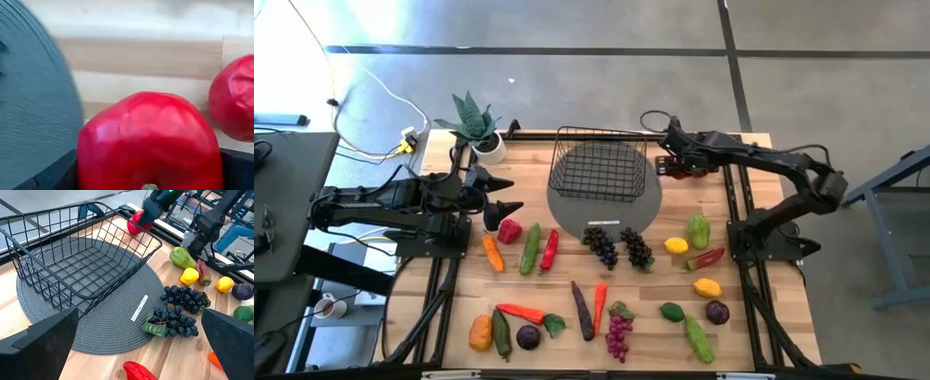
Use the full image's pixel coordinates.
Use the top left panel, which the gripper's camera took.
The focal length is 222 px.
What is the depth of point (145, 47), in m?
0.215
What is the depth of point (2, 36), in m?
0.213
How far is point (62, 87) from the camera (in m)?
0.211
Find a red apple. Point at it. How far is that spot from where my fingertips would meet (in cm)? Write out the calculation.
Where the fingertips would meet: at (143, 157), depth ≈ 10.9 cm
Red apple: at (149, 177), depth ≈ 7.9 cm
Forward = object depth − fingertip depth = 7.9 − 10.9 = -3.0 cm
Right of the fingertips ≈ -0.1 cm
Down from the fingertips ≈ 0.2 cm
Distance = √(forward² + right² + down²) = √((-3.0)² + (-0.1)² + 0.2²) = 3.0 cm
